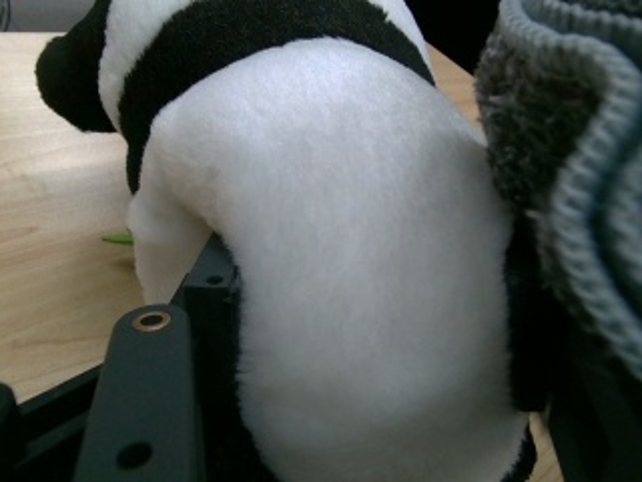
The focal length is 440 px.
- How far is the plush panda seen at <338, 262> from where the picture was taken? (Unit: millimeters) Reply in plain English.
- I'd estimate 76 millimetres.
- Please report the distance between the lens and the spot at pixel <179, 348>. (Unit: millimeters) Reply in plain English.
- About 64 millimetres from the camera.
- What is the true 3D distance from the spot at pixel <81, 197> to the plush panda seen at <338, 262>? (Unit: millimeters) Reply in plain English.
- Around 200 millimetres, point to point.
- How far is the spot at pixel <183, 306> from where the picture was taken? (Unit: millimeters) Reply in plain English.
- About 77 millimetres.
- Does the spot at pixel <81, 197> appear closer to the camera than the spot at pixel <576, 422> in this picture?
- no
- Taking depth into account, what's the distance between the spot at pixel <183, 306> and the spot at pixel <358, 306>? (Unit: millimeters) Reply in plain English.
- It's about 31 millimetres.
